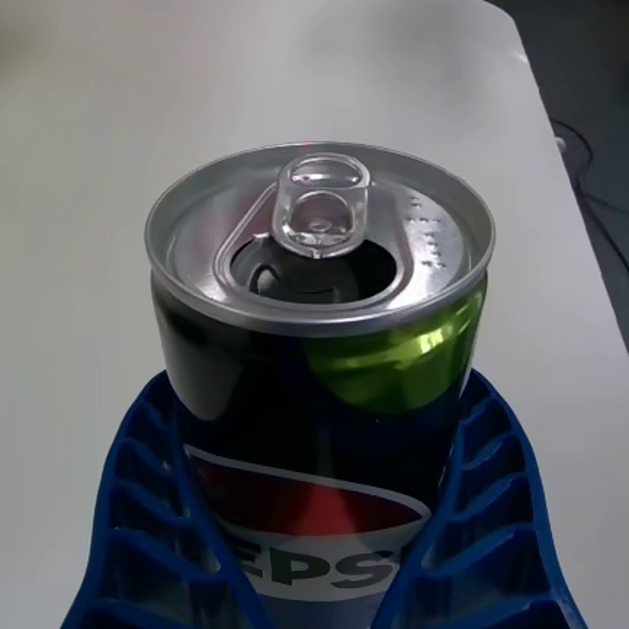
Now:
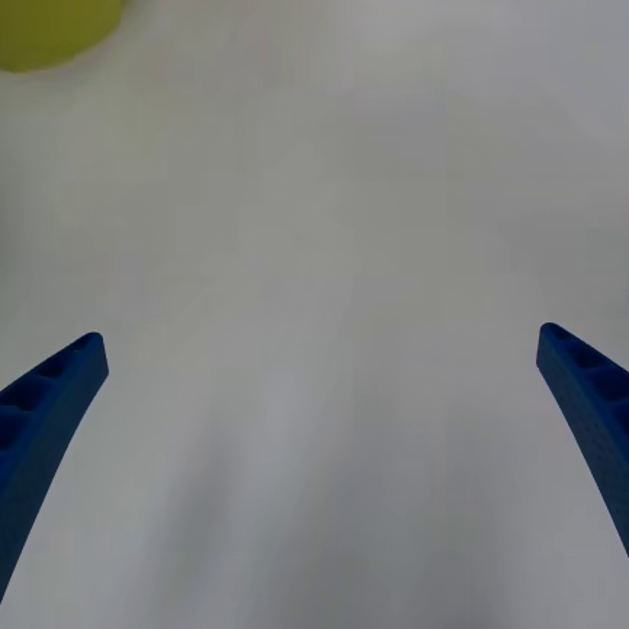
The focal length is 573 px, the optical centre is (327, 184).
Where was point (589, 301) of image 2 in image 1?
[627, 571]
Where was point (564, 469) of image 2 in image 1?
out of view
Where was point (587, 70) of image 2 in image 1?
[540, 237]
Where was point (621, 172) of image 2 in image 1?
[609, 364]
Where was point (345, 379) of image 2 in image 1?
out of view
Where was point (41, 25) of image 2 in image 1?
out of view
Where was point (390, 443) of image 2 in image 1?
out of view
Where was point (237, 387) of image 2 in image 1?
out of view
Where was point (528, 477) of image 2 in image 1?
out of view
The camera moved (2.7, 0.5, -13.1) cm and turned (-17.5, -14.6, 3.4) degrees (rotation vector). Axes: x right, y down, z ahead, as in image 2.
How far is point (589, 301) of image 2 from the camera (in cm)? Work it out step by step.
Match in image 1: (627, 571)
Lens distortion: small
With the camera's turn undone = (627, 571) rotated by (17.5, 14.6, -3.4) degrees = (799, 375)
Parallax in x = 799 - 589 = 210 px
Pixels from centre = 799 - 327 = 472 px
Depth = (focal length * move right - pixels from centre * move ahead) / parallax = (573 * 2.7 - 472 * (-13.1)) / 210 = (1547.1 - (-6183.2)) / 210 = 7730.3 / 210 = 36.8 cm
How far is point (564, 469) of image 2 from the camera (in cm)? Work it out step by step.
Match in image 1: out of view, so can't triangulate
Depth ≈ 31.6 cm
